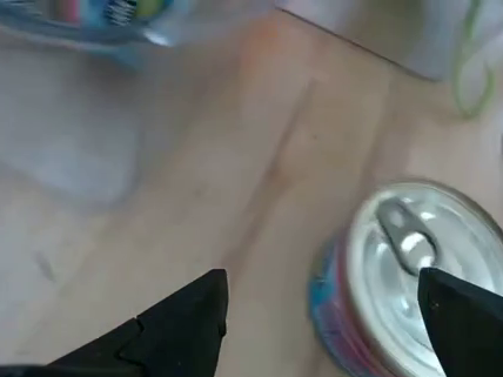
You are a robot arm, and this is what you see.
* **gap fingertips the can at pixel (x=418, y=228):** 5.9 cm
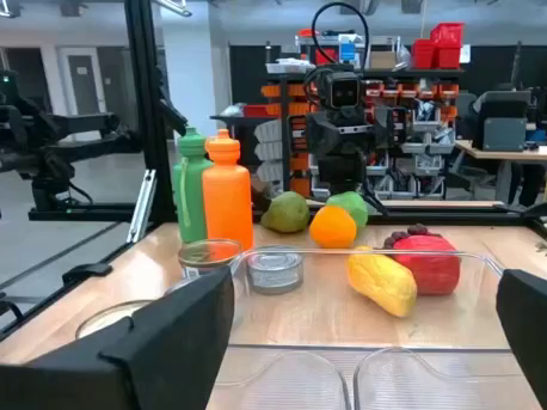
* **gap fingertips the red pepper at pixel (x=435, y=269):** 38.8 cm
